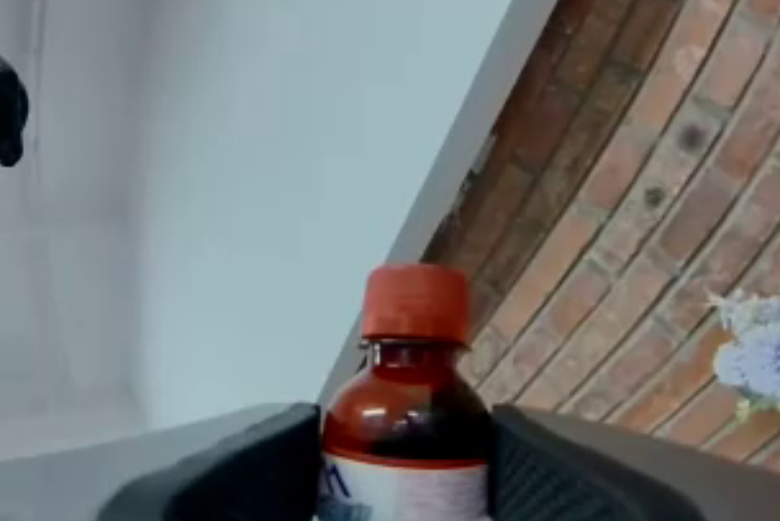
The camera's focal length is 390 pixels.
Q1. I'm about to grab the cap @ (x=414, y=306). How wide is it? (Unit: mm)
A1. 26 mm

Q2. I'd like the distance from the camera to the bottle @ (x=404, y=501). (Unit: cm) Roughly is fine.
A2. That's 8 cm.

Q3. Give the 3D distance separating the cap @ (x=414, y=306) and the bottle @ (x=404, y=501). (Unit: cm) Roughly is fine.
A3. Straight line: 5 cm.

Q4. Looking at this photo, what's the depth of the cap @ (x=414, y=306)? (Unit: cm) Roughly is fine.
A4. 9 cm, roughly.

